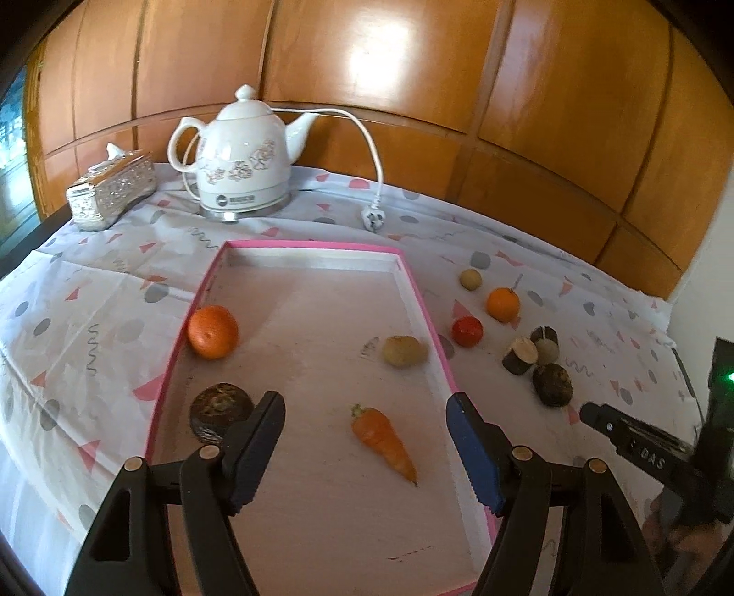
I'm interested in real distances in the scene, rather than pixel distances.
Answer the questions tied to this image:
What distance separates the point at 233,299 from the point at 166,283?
90 mm

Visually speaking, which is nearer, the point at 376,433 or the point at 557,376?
the point at 376,433

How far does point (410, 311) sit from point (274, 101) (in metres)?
0.458

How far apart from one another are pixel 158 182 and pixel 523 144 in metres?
0.713

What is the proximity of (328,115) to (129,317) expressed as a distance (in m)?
0.431

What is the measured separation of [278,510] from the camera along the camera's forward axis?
0.418 ft

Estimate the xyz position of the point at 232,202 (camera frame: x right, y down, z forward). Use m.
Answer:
(-0.182, -0.162, 0.336)

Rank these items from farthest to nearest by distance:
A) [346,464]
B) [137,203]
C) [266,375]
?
[137,203], [266,375], [346,464]

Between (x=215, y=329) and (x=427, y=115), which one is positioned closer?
(x=215, y=329)

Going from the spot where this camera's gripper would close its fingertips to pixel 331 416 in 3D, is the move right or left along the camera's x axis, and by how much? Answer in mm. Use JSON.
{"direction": "left", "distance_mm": 22}

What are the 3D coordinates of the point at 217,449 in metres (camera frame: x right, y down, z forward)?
(-0.045, 0.040, 0.071)

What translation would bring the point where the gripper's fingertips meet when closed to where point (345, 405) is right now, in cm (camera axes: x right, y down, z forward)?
(-1.3, 2.4, 5.5)

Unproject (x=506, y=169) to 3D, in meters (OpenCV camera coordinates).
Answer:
(0.254, -0.268, 0.406)

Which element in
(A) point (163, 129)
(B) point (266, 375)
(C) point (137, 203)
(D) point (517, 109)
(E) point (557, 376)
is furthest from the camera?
(A) point (163, 129)

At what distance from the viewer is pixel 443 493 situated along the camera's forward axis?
5.86 inches

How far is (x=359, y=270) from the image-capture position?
0.975ft

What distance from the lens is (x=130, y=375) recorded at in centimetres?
16.4

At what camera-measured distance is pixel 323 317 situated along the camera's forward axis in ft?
0.790

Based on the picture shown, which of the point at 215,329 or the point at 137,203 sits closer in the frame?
the point at 215,329

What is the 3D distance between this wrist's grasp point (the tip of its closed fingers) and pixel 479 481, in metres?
0.071

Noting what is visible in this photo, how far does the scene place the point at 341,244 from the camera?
0.934 ft

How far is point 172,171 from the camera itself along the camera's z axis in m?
0.452

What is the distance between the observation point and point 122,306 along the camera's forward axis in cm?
20.9

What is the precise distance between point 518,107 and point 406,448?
52.1 centimetres

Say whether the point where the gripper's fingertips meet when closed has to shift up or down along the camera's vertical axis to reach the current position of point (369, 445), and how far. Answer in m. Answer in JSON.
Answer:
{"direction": "down", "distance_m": 0.042}

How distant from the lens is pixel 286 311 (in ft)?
0.785
